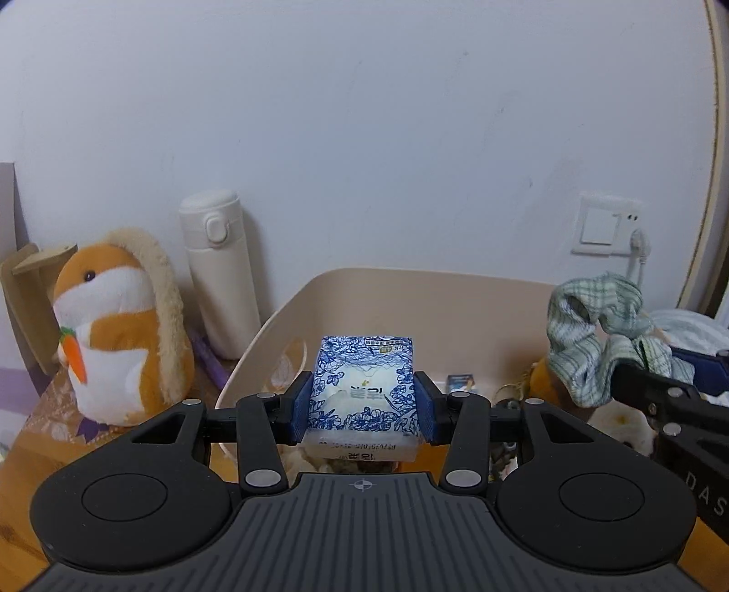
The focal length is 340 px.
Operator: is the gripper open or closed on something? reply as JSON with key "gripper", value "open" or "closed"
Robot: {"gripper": "closed"}
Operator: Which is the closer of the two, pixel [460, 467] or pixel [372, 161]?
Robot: Pixel [460, 467]
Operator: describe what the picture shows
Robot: A black gripper holds a small blue-and-white patterned box in front of a beige tub of items on a wooden table, with a plush toy and a white bottle to the left against a pale wall.
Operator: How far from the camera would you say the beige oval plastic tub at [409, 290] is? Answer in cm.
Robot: 28.5 cm
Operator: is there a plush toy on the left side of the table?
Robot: Yes, an orange and white one.
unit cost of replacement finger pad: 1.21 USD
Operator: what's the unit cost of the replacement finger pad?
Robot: The replacement finger pad costs 1.21 USD per unit.
